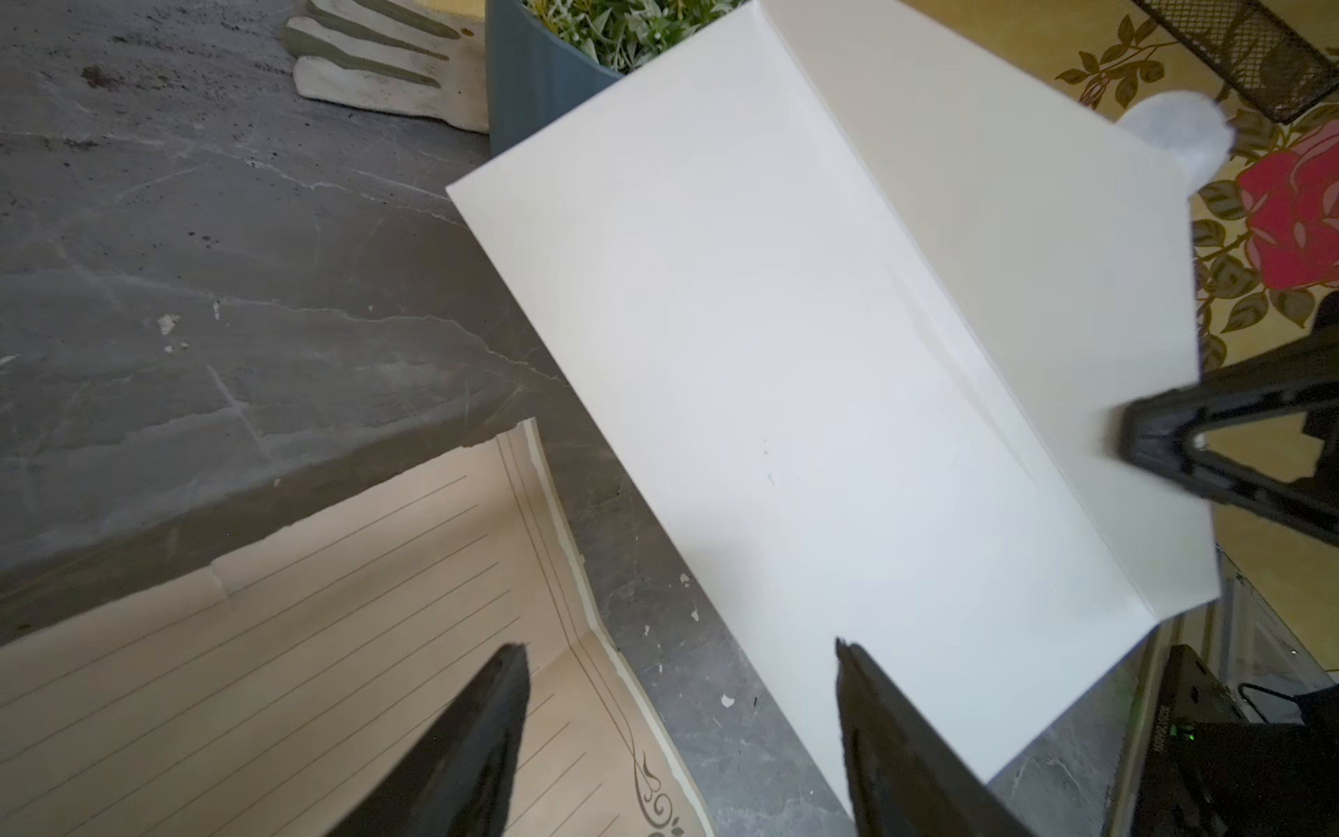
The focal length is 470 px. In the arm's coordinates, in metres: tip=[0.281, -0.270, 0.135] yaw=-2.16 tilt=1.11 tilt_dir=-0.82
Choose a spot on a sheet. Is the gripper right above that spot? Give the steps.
Sheet: pixel (220, 707)
Going straight down, the gripper lands at: (544, 706)
Error right in the picture ≈ -0.099 m
Error up in the picture ≈ -0.003 m
Picture right, in the arm's axes = (cos(yaw), sin(yaw)) = (cos(-2.16), sin(-2.16)) = (-0.556, -0.831)
Picture up, in the arm's axes = (-sin(yaw), cos(yaw)) = (0.831, -0.556)
Move = error right × picture right + error up × picture up = -0.099 × (-0.556, -0.831) + (-0.003) × (0.831, -0.556) = (0.053, 0.084) m
New position = tip + move = (0.281, -0.270) + (0.053, 0.084) = (0.334, -0.186) m
Distance to move = √(0.053² + 0.084²) = 0.099 m
Lined up (within 0.02 m)? 0.099 ≥ 0.02, so no
